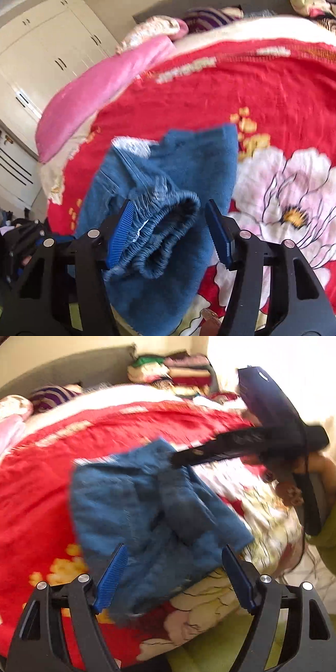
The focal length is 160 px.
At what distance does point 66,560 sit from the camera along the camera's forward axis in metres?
0.152

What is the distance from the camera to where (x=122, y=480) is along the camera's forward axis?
177 millimetres

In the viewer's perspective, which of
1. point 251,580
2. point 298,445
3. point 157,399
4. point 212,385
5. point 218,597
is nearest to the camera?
point 251,580

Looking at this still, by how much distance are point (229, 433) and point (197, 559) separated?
0.415 feet

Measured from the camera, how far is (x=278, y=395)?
9.3cm

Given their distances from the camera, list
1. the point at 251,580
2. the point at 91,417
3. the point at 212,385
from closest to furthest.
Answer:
the point at 251,580, the point at 91,417, the point at 212,385

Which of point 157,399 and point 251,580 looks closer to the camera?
point 251,580

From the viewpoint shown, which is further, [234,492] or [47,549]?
[234,492]

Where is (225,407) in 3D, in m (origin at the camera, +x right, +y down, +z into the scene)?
(0.530, -0.921, 1.238)

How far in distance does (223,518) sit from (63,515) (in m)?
0.218

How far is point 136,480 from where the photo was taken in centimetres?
18.1

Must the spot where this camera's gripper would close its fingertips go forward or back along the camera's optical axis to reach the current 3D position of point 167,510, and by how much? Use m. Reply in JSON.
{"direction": "forward", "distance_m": 0.026}

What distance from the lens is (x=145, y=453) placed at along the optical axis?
245 mm

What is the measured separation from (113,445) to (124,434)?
0.192ft

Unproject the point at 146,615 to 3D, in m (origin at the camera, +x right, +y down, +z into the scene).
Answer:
(-0.023, 0.114, 0.134)

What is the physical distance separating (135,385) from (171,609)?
1.831 metres

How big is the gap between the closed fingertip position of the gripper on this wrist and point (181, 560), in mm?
33

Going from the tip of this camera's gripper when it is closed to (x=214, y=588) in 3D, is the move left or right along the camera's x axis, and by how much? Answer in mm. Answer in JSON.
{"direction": "right", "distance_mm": 45}

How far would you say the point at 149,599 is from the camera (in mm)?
128

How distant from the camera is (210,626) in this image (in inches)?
5.68

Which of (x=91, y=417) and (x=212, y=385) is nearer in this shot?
(x=91, y=417)

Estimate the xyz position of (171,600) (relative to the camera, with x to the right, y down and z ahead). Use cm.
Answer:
(0.3, 10.2, 14.6)

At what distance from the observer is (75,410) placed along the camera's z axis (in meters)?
0.688

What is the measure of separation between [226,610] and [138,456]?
0.816 ft

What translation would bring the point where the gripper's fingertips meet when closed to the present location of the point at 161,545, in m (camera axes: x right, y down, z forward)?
(-0.013, 0.004, 0.025)

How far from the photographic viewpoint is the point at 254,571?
7.5 cm

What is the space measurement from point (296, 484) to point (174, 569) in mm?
155
